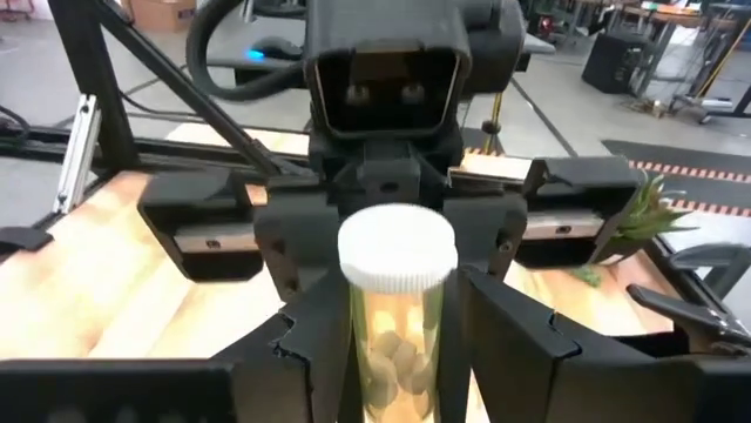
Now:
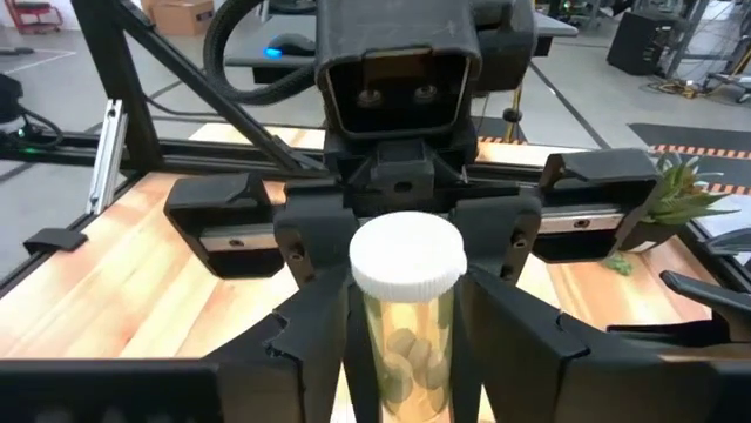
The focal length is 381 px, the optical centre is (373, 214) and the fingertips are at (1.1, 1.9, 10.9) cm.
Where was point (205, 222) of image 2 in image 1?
[181, 220]
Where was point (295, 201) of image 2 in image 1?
[277, 199]
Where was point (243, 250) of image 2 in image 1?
[220, 252]
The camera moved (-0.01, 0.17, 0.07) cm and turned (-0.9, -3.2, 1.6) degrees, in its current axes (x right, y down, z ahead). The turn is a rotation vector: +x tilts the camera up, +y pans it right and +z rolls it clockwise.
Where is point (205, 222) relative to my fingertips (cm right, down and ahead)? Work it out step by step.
Same point in image 1: (181, 220)
Lens distortion: small
With the camera's turn undone = (181, 220) rotated by (0.9, 3.2, -1.6) degrees = (207, 219)
Shift in y = 219 - 222 = -3 px, too small to triangulate
Estimated depth ≈ 15.1 cm
Right of the camera = (x - centre x) * depth / focal length = (205 - 373) * 15.1 / 381 = -6.7 cm
Down from the camera = (y - centre y) * depth / focal length = (222 - 214) * 15.1 / 381 = 0.3 cm
Offset = (right, down, depth) - fingertips = (-6.7, 0.3, 15.1) - (1.1, 1.9, 10.9) = (-7.8, -1.6, 4.2) cm
If I closed now, would that point be between the fingertips? no
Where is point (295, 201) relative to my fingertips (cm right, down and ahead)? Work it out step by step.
Same point in image 1: (277, 199)
Lens distortion: small
With the camera's turn undone = (277, 199) rotated by (0.9, 3.2, -1.6) degrees = (299, 196)
Shift in y = 196 - 201 = -5 px, too small to triangulate
Estimated depth ≈ 13.7 cm
Right of the camera = (x - centre x) * depth / focal length = (295 - 373) * 13.7 / 381 = -2.8 cm
Down from the camera = (y - centre y) * depth / focal length = (201 - 214) * 13.7 / 381 = -0.5 cm
Offset = (right, down, depth) - fingertips = (-2.8, -0.5, 13.7) - (1.1, 1.9, 10.9) = (-3.9, -2.4, 2.8) cm
If I closed now, would that point be between the fingertips? no
